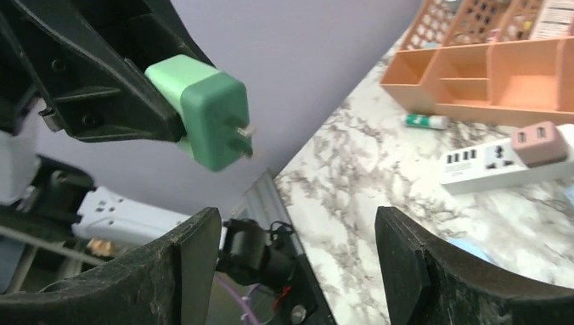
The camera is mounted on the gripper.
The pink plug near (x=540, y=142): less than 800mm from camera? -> yes
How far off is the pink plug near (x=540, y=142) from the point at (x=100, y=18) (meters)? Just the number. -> 0.377
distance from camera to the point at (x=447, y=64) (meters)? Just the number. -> 0.505
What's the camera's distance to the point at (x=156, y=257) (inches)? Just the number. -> 3.7
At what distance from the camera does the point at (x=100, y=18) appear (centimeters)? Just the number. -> 20.8
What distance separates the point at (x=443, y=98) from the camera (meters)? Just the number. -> 0.517
